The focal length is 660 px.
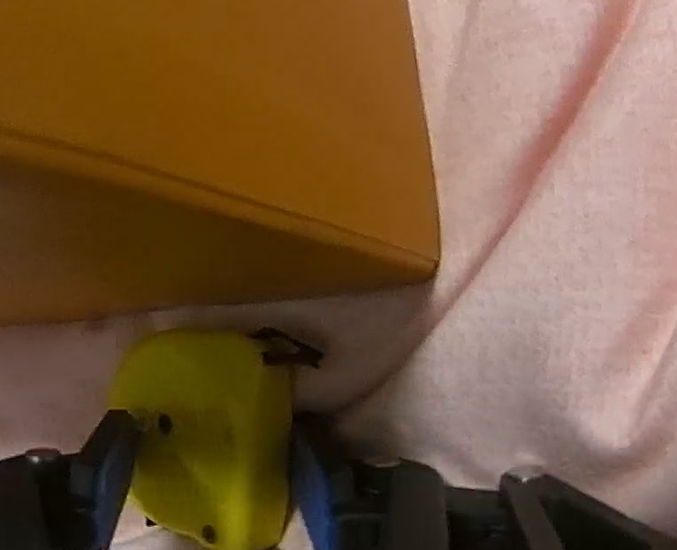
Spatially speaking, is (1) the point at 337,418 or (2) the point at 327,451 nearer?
(2) the point at 327,451

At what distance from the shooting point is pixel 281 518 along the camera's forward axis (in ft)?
0.420

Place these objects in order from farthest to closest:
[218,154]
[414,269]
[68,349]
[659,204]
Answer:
1. [68,349]
2. [414,269]
3. [659,204]
4. [218,154]

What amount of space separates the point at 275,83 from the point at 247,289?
0.052 meters

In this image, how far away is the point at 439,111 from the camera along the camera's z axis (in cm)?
13.5

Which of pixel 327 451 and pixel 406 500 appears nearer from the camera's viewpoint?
pixel 406 500

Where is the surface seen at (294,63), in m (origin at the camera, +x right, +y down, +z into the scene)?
(-0.006, -0.031, 0.093)

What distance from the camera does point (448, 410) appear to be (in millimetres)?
123

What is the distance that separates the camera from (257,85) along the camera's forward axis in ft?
0.274

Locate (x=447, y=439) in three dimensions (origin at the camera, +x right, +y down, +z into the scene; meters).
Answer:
(0.021, 0.031, 0.121)

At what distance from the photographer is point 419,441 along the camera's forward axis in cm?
12.6

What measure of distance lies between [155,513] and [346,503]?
0.059m

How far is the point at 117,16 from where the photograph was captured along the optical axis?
0.063 m

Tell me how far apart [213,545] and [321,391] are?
0.128 ft

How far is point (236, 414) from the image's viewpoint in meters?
0.124

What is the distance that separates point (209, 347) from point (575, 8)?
102 mm

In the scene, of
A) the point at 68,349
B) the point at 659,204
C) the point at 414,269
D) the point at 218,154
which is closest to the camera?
the point at 218,154

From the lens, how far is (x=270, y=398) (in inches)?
4.93

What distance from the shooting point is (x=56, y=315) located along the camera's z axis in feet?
0.551

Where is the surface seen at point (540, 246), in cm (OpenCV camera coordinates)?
(3.7, -0.5, 11.8)

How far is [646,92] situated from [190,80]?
81mm

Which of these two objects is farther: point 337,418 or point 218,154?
point 337,418
